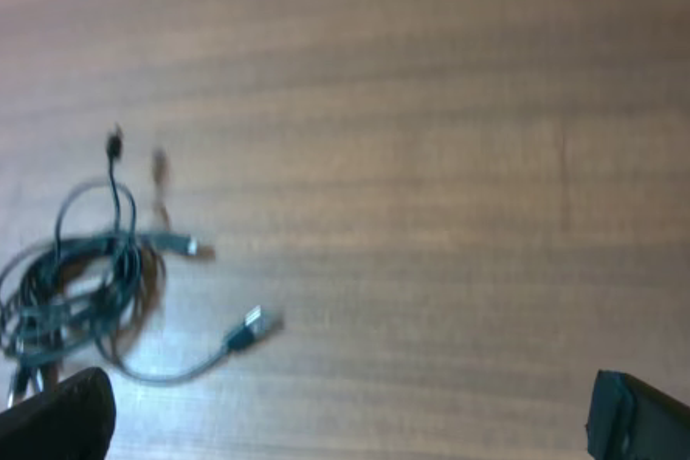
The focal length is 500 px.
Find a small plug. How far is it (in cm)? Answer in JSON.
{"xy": [259, 326], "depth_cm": 32.4}
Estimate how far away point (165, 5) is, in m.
0.523
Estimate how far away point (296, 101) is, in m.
0.416
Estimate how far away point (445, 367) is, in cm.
28.8
